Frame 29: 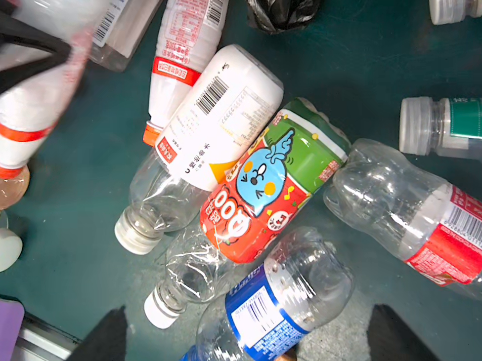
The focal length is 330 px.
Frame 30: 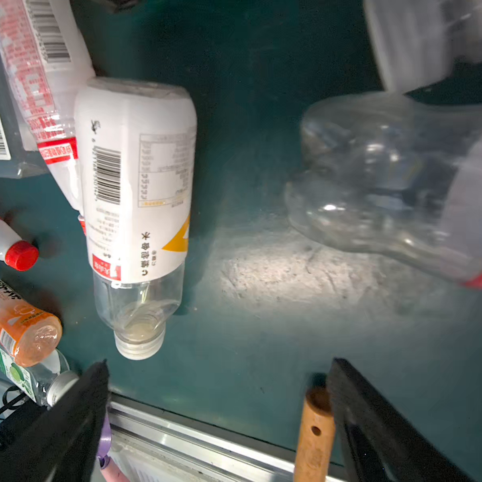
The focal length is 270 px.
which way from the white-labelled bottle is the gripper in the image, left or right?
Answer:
Right.
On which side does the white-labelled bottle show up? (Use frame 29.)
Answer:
Right.
